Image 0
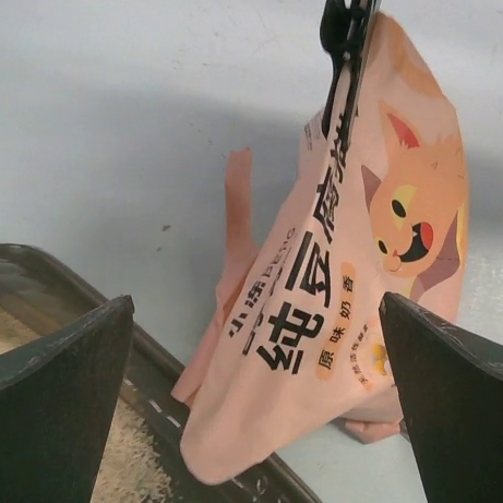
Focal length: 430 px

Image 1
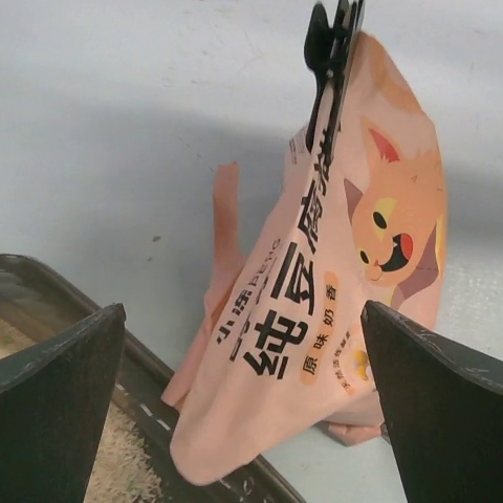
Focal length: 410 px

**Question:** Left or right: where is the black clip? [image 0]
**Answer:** right

